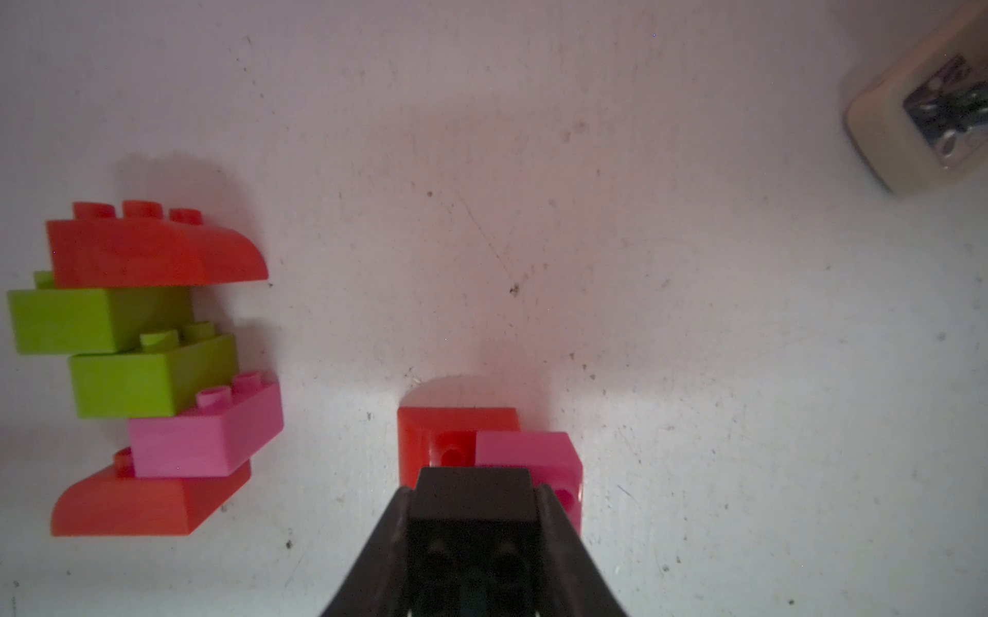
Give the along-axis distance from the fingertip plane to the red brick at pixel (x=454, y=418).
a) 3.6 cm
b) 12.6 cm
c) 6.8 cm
a
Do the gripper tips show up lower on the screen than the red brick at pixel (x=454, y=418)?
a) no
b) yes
b
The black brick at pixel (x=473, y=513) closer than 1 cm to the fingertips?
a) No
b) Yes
a
